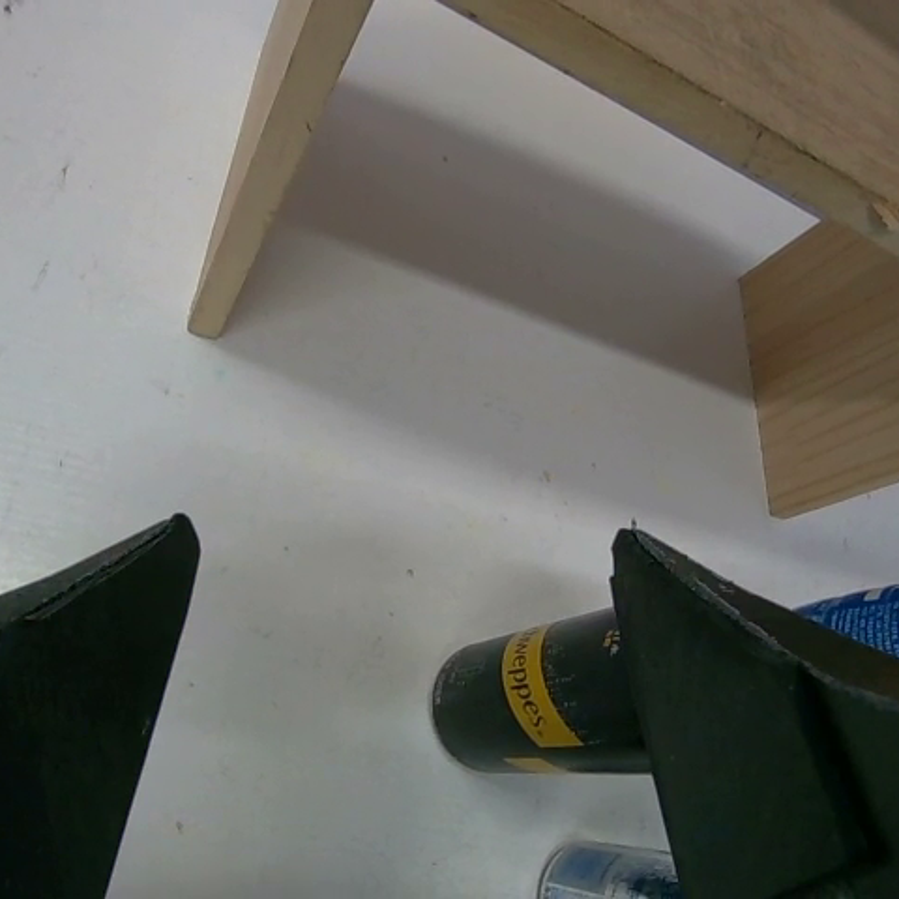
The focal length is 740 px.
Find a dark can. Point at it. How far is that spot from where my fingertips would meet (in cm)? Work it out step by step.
Where the fingertips would meet: at (400, 541), depth ≈ 14.9 cm
Dark can: at (534, 701), depth ≈ 25.9 cm
Forward = object depth - fingertip depth = 25.9 - 14.9 = 11.0 cm
Right of the fingertips ≈ 4.3 cm
Down from the fingertips ≈ 7.0 cm
Total distance = √(forward² + right² + down²) = √(11.0² + 4.3² + 7.0²) = 13.7 cm
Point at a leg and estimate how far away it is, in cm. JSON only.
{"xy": [313, 32], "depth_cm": 20.2}
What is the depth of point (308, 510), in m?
0.337
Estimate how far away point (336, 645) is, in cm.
32.1
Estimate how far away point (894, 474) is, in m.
0.422
